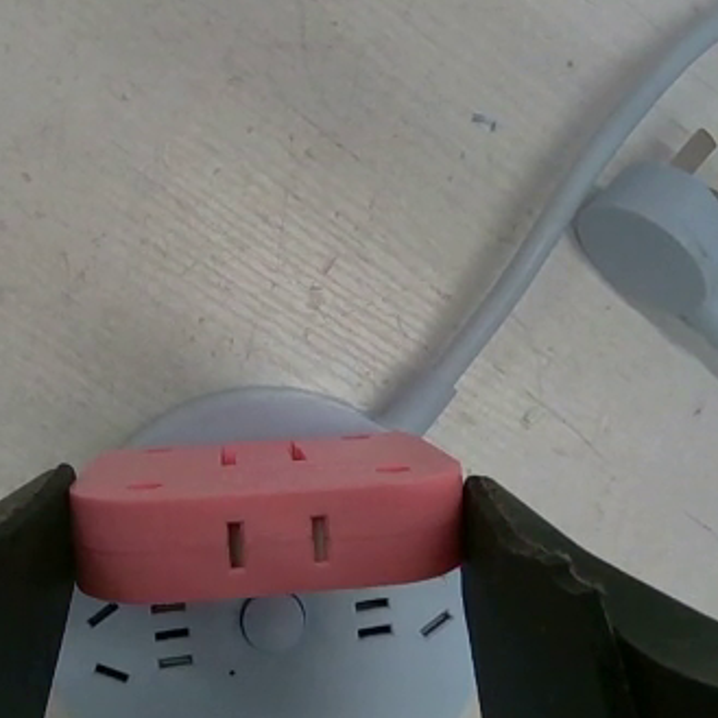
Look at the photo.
If the image is read out row by row starting from the top, is the pink plug block at column 262, row 513 reached after the round light-blue socket hub? -> no
Discarding the one that sits higher in the picture, which of the pink plug block at column 262, row 513 or the round light-blue socket hub is kept? -> the round light-blue socket hub
If this scene were split into depth-ordered layers for compositing, would the layer for the round light-blue socket hub sit above the layer for the pink plug block at column 262, row 513? -> no
A robot ignoring depth compares the image sizes of the round light-blue socket hub and the pink plug block at column 262, row 513. Would it overestimate or underestimate the true size of the pink plug block at column 262, row 513 relative to the round light-blue socket hub? -> overestimate
